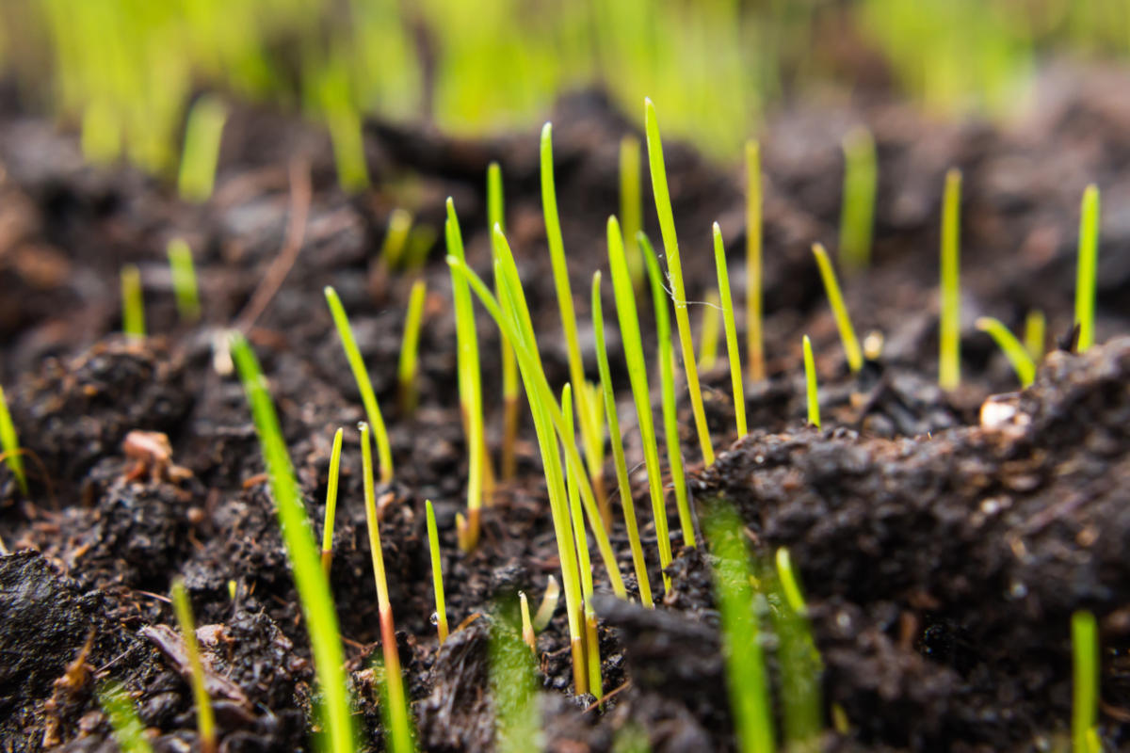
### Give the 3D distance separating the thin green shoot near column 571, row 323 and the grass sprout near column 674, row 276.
1.4 centimetres.

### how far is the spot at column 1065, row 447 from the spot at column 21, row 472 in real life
13.6 centimetres.

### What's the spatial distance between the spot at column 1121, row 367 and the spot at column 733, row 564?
4.3 centimetres.

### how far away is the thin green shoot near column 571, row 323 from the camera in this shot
10.8 centimetres.

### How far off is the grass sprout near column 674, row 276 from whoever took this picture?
10.2 centimetres.

